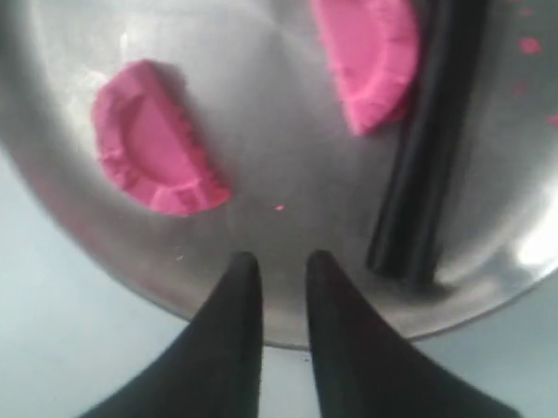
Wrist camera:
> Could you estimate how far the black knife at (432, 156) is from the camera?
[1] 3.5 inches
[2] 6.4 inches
[2] 6.4 inches
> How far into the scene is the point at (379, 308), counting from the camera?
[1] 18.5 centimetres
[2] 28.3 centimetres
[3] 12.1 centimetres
[1] 18.5 centimetres
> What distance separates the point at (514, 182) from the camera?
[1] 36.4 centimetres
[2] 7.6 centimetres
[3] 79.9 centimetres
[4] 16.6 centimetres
[4] 16.6 centimetres
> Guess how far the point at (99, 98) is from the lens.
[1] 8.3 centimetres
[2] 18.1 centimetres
[2] 18.1 centimetres
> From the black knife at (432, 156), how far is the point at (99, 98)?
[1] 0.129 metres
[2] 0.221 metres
[1] 0.129 metres
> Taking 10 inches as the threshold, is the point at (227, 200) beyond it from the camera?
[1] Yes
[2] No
[2] No
